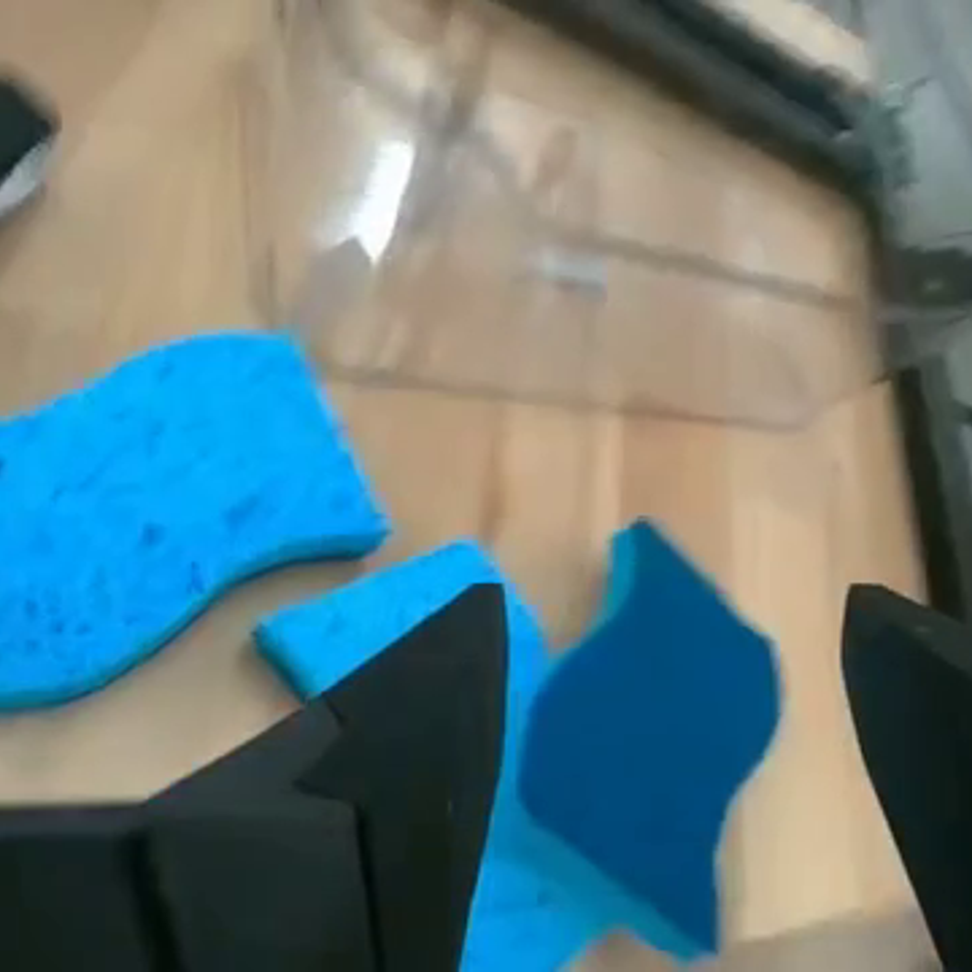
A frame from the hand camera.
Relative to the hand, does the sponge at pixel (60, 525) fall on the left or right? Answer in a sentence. Measured against the claw, the sponge at pixel (60, 525) lies left.
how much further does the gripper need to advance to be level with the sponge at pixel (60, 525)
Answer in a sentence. Measured along the approach axis, the fingertips are short of the sponge at pixel (60, 525) by 8.8 centimetres.
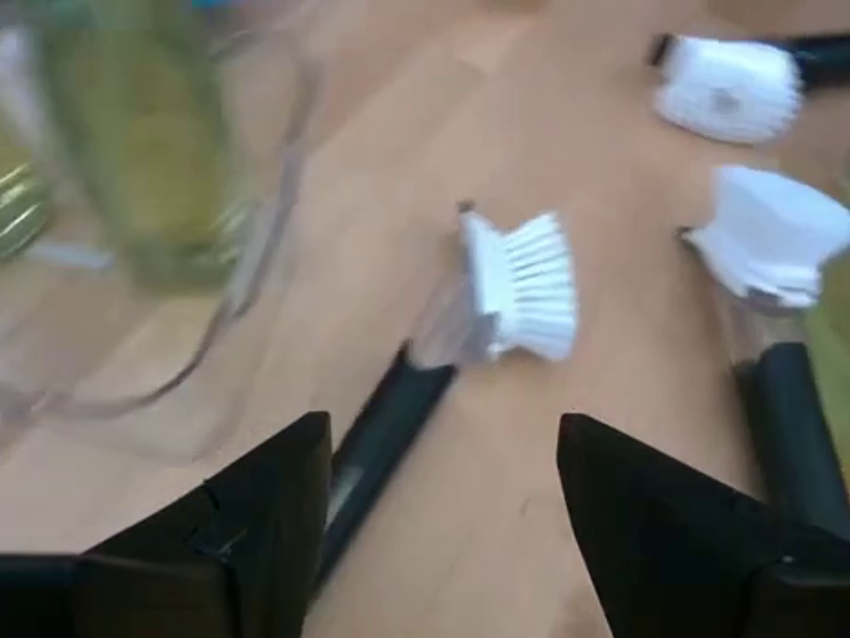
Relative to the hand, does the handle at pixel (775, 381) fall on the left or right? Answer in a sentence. Measured against the claw, the handle at pixel (775, 381) lies right.
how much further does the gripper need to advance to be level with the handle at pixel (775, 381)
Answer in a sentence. Measured along the approach axis, the fingertips are short of the handle at pixel (775, 381) by 15.9 centimetres.
